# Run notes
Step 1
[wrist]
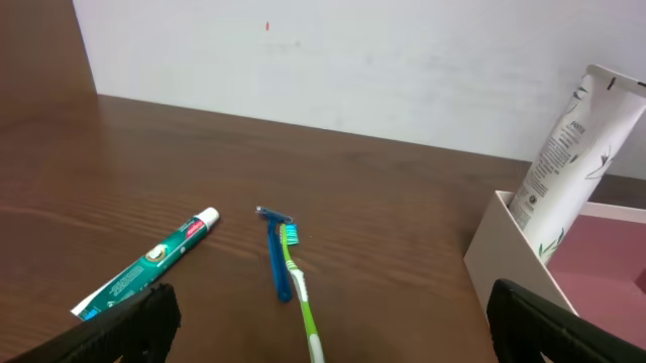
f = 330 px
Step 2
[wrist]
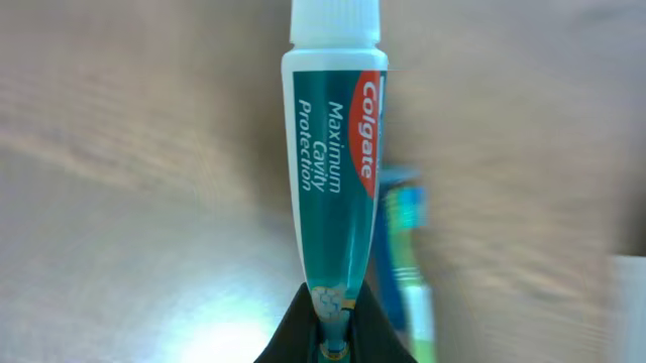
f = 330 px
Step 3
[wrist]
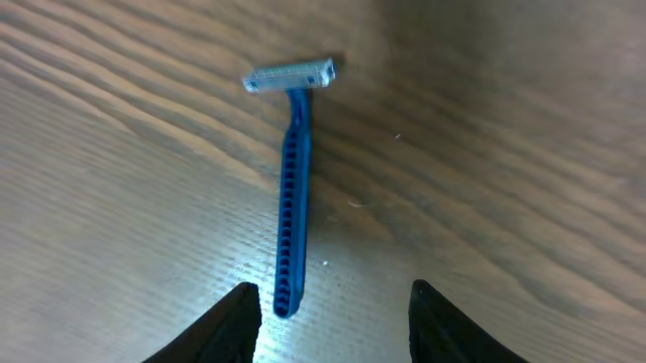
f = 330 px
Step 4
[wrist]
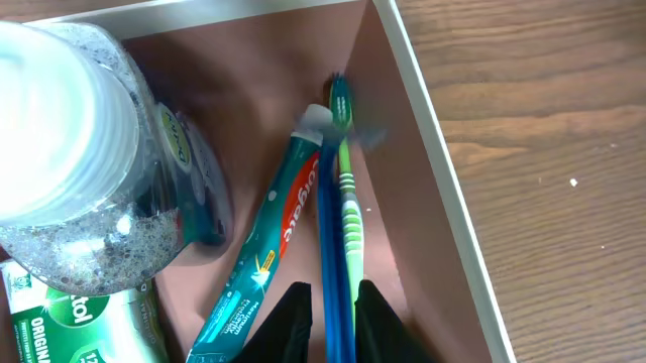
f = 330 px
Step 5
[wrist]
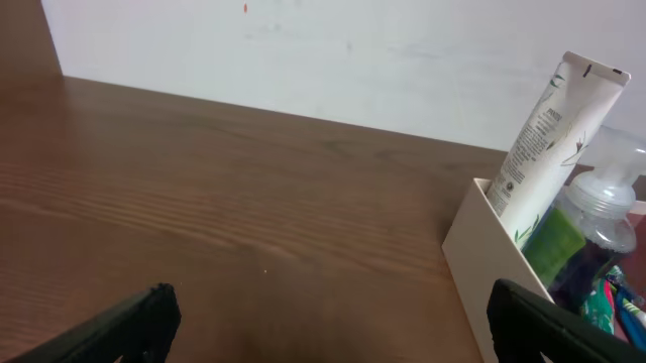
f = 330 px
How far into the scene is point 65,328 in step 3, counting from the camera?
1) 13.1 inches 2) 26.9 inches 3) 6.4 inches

3) 6.4 inches

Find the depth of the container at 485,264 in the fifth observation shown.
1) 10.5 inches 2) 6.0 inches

1) 10.5 inches

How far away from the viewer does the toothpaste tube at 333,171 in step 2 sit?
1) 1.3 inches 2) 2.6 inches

2) 2.6 inches

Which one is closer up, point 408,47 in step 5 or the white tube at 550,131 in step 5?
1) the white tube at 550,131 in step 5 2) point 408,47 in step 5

1) the white tube at 550,131 in step 5

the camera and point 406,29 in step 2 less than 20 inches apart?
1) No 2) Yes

2) Yes

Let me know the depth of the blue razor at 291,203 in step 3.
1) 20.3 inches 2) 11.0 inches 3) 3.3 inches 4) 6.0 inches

4) 6.0 inches

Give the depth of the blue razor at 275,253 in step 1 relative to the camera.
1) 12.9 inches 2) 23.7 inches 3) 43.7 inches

1) 12.9 inches

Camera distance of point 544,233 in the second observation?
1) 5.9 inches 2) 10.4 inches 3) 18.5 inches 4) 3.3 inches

2) 10.4 inches

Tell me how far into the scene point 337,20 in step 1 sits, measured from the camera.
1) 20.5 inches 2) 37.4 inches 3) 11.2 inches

1) 20.5 inches

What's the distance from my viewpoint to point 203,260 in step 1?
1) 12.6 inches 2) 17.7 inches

1) 12.6 inches

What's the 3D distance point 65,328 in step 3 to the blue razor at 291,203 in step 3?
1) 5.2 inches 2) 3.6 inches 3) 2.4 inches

1) 5.2 inches

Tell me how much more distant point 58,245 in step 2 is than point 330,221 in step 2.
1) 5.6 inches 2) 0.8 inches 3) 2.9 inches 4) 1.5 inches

1) 5.6 inches

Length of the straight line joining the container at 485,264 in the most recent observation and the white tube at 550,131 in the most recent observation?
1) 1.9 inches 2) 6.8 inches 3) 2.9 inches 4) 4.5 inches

4) 4.5 inches

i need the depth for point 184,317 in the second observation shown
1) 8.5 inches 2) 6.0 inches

1) 8.5 inches

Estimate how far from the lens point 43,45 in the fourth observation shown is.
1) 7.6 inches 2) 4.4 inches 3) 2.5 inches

3) 2.5 inches

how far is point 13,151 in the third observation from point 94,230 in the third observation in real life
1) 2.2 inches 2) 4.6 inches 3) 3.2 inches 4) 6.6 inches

1) 2.2 inches

